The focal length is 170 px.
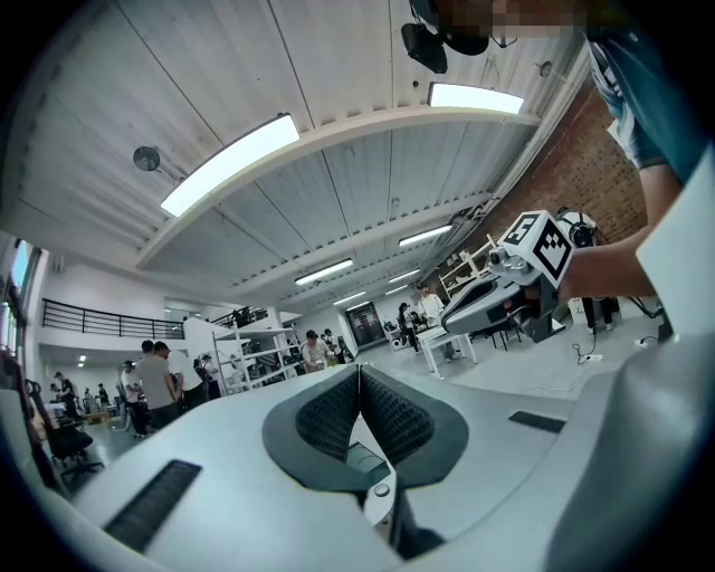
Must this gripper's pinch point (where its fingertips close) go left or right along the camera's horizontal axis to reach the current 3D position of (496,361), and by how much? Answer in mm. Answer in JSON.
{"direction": "right", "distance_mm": 3129}

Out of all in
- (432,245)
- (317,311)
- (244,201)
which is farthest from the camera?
(317,311)

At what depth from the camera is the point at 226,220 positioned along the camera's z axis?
2.225 meters

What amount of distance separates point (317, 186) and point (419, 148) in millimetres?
1861

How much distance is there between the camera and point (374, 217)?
3.881 m

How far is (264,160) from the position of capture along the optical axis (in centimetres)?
147.1

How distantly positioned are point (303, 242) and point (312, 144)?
2.441m

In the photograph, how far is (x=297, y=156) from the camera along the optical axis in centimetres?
158.3

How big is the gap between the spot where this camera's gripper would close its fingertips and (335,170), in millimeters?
2879

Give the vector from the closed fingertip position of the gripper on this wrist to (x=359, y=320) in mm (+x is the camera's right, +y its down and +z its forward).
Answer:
(-60, 1897, 8468)

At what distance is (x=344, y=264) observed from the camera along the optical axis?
4.438 meters

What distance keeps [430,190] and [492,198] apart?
6.831 ft

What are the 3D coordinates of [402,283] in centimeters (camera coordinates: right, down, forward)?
(216.8, 3.0, 839.3)

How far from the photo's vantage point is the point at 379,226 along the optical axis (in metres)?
4.258

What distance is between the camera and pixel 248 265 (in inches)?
141.57

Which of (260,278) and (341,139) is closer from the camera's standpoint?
(341,139)

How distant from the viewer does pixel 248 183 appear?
1.899m

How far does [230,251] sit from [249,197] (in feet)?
4.775

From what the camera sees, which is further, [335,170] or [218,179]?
[335,170]

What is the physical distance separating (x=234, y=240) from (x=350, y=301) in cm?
587.5

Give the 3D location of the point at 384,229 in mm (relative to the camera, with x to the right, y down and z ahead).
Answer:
(645, -1390, 4250)

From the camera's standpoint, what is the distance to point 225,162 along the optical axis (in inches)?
42.81

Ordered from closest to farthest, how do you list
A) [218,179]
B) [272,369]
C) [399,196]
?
1. [218,179]
2. [399,196]
3. [272,369]

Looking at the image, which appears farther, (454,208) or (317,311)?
(317,311)

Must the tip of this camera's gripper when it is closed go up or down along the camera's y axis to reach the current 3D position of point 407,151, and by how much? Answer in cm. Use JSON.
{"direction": "up", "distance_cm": 226.8}

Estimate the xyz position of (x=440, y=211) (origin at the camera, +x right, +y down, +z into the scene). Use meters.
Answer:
(2.271, -2.006, 4.272)

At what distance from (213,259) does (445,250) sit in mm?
8244
